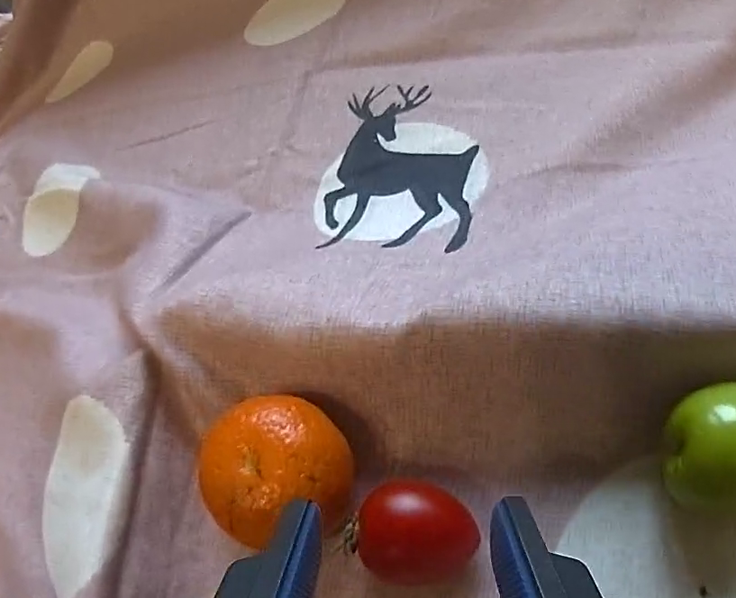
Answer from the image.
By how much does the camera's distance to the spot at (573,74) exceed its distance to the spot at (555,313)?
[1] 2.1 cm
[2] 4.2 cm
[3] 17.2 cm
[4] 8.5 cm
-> 4
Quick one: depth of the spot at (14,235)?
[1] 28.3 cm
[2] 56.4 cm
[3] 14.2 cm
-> 1
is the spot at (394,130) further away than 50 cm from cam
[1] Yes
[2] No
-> 2
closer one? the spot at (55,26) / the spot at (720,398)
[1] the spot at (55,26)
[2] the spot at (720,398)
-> 2
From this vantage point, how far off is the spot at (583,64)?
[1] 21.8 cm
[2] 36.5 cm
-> 1
